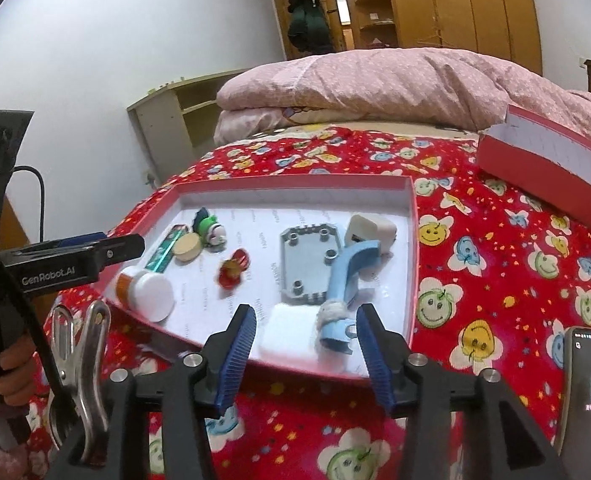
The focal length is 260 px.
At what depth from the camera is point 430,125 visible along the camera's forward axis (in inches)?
21.15

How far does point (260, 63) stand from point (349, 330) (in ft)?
9.749

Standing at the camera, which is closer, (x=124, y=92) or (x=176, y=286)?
(x=176, y=286)

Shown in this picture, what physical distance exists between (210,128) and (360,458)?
183.8 cm

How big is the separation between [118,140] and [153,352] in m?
1.470

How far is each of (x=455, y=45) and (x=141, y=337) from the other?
2.957 meters

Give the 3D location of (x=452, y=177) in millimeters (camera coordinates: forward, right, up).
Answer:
(274, 194, 78)

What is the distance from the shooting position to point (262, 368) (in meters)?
0.151

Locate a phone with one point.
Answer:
[590,399]

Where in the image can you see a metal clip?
(79, 353)

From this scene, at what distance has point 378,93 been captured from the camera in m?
0.550

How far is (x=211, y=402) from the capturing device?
61mm

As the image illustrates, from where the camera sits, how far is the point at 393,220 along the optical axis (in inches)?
8.64

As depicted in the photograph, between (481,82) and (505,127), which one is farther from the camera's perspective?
(481,82)

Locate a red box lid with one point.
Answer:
(561, 167)

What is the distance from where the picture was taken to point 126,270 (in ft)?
0.625

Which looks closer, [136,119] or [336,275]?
[336,275]

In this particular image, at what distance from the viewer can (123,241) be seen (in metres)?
0.161

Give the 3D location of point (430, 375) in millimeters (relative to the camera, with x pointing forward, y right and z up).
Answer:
(62, 40, -40)

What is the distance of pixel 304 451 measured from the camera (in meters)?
0.109
